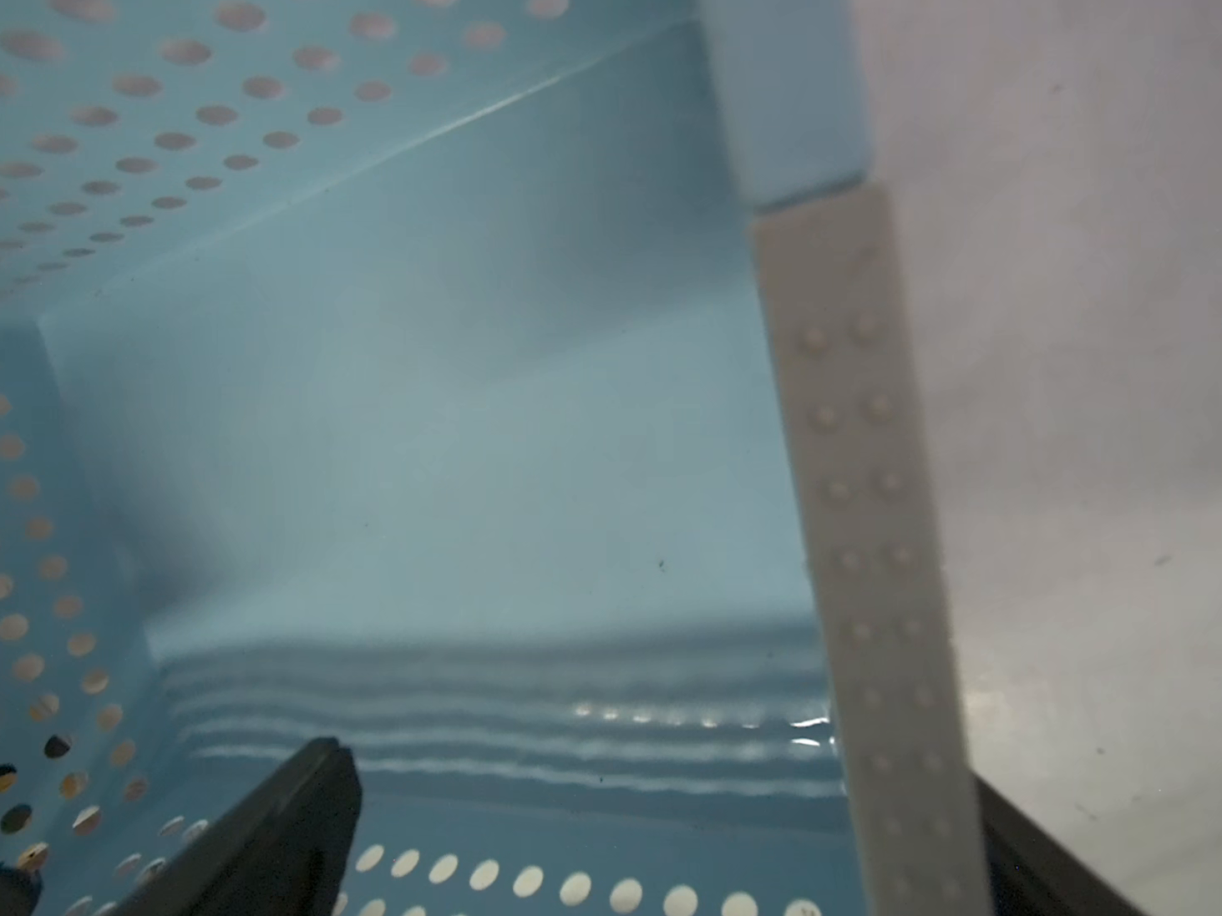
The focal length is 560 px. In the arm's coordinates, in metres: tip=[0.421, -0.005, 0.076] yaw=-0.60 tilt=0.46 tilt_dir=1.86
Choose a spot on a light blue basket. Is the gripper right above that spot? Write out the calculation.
Light blue basket: pixel (288, 244)
Where the gripper would land: (695, 606)
Error right in the picture ≈ -0.123 m
Error up in the picture ≈ 0.091 m
Picture right, in the arm's axes = (cos(yaw), sin(yaw)) = (cos(-0.60), sin(-0.60)) = (0.825, -0.565)
Picture up, in the arm's axes = (-sin(yaw), cos(yaw)) = (0.565, 0.825)
Move = error right × picture right + error up × picture up = -0.123 × (0.825, -0.565) + 0.091 × (0.565, 0.825) = (-0.050, 0.145) m
Target = tip + move = (0.421, -0.005) + (-0.050, 0.145) = (0.371, 0.140) m
Distance to move = √((-0.050)² + 0.145²) = 0.153 m
Lined up (within 0.02 m)? 0.153 ≥ 0.02, so no
